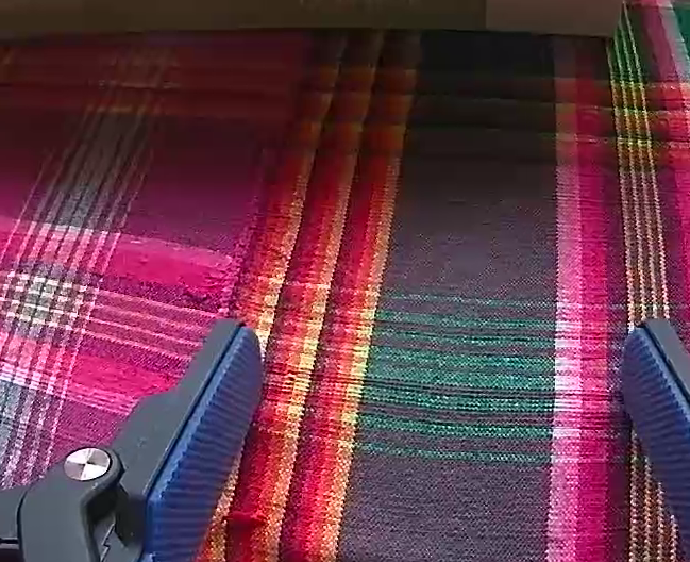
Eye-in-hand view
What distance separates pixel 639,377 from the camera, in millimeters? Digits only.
106
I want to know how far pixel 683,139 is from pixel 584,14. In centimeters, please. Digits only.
4.3
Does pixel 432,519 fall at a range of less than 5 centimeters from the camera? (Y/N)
N.
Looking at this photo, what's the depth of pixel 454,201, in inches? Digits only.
5.6
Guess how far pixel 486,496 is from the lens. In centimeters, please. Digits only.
11.3
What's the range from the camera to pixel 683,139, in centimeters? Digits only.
14.2
